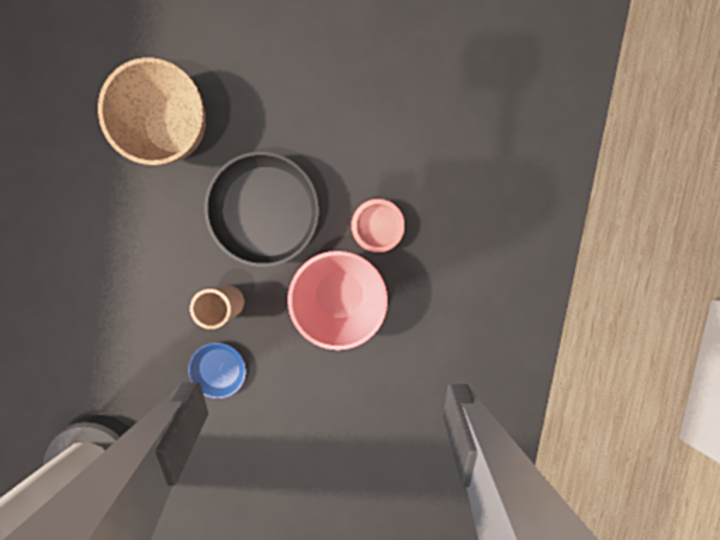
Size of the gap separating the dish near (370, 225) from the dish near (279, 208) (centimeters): 3.3
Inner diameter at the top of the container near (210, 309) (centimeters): 3.2
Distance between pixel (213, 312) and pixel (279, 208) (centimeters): 12.4
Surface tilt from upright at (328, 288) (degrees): 90
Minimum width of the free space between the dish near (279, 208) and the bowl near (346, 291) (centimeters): 1.6
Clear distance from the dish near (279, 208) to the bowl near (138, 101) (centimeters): 2.8
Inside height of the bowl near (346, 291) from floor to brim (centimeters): 4.0
